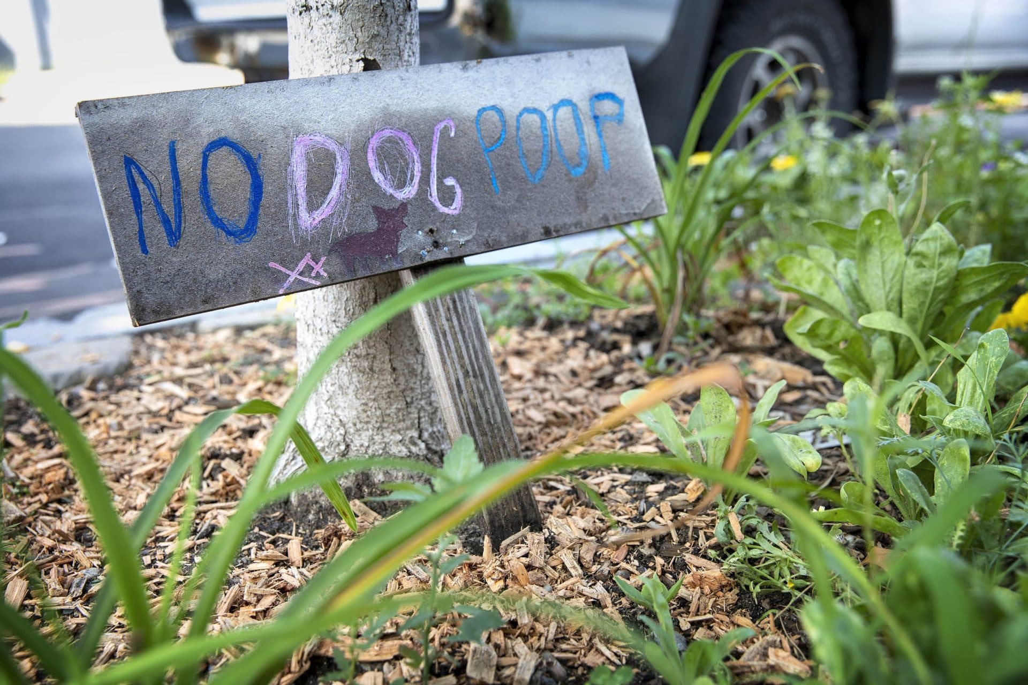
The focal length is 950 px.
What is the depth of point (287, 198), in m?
0.620
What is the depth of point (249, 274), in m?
0.607
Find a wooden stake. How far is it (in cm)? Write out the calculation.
Pixel: (472, 393)
Opposite edges: (424, 266), (519, 529)
Apparent span = √((519 − 424)² + (529 − 266)²) = 280 px
Physical span ≈ 19.6 cm
Depth = focal length × physical span ÷ apparent span = 950 × 19.6 ÷ 280 = 66.5 cm
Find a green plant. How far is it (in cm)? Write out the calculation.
Pixel: (700, 205)
Opposite edges: (660, 354), (765, 51)
Apparent span = √((765 − 660)² + (354 − 51)²) = 321 px
Physical span ≈ 32.8 cm
Depth = focal length × physical span ÷ apparent span = 950 × 32.8 ÷ 321 = 97.1 cm
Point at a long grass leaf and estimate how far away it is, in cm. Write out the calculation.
Pixel: (304, 392)
Opposite edges: (190, 632), (455, 265)
Apparent span = √((455 − 190)² + (632 − 265)²) = 453 px
Physical span ≈ 23.3 cm
Depth = focal length × physical span ÷ apparent span = 950 × 23.3 ÷ 453 = 48.9 cm
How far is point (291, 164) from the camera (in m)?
0.624
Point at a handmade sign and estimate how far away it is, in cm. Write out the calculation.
Pixel: (361, 172)
Opposite edges: (106, 208), (644, 135)
Apparent span = √((644 − 106)² + (208 − 135)²) = 543 px
Physical span ≈ 36.8 cm
Depth = focal length × physical span ÷ apparent span = 950 × 36.8 ÷ 543 = 64.4 cm
